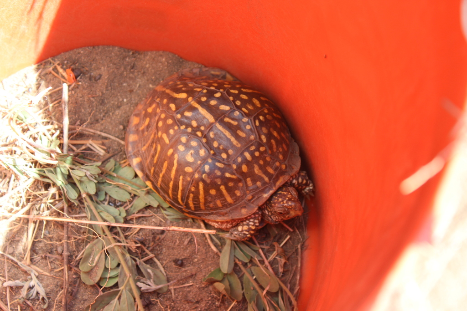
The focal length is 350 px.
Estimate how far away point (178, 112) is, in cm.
22.8
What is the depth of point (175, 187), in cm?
23.3
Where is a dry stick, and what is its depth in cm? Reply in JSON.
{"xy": [65, 116], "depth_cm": 26.3}
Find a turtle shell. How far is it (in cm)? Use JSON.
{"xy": [211, 144], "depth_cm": 21.8}
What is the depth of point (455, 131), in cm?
11.1
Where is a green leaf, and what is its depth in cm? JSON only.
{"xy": [124, 274], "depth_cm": 23.6}
